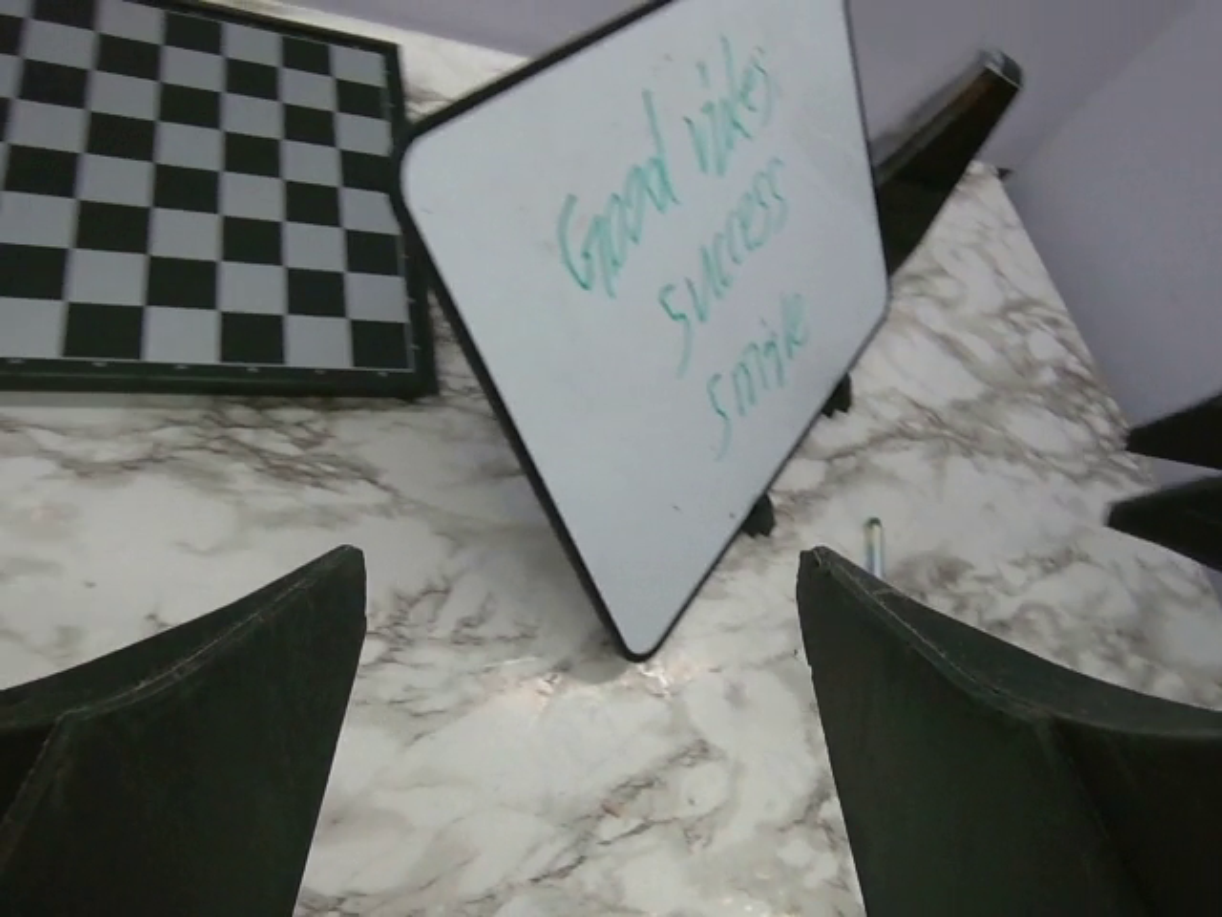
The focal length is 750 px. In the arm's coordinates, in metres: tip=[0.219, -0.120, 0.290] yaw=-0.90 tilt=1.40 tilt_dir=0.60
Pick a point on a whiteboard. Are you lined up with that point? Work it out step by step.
Whiteboard: at (642, 218)
Spot straight below the gripper: (399, 759)
Gap right in the picture ≈ 0.067 m
Gap up in the picture ≈ 0.240 m
Picture right, in the arm's axes = (cos(yaw), sin(yaw)) = (cos(-0.90), sin(-0.90)) = (0.622, -0.783)
Picture up, in the arm's axes = (-sin(yaw), cos(yaw)) = (0.783, 0.622)
Move = gap right × picture right + gap up × picture up = 0.067 × (0.622, -0.783) + 0.240 × (0.783, 0.622) = (0.230, 0.097) m
Target = tip + move = (0.219, -0.120) + (0.230, 0.097) = (0.449, -0.023) m
Distance to move = √(0.230² + 0.097²) = 0.250 m
Lined up (within 0.02 m)? 0.250 ≥ 0.02, so no
